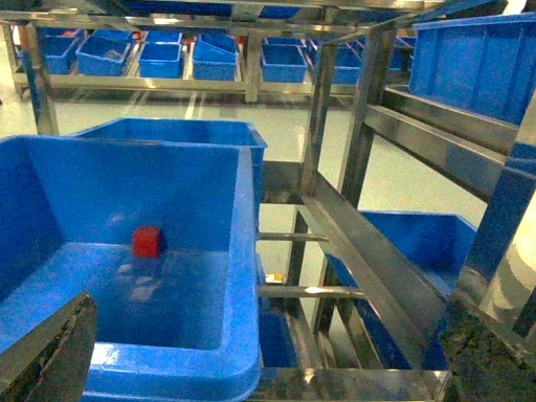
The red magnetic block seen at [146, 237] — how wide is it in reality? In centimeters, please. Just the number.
4.1
